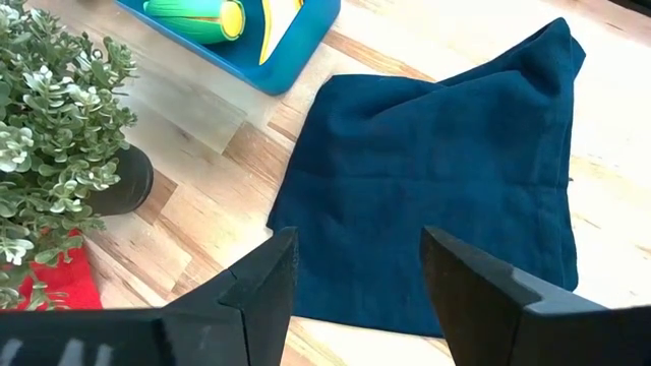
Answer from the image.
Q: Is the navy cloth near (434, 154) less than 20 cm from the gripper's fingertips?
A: Yes
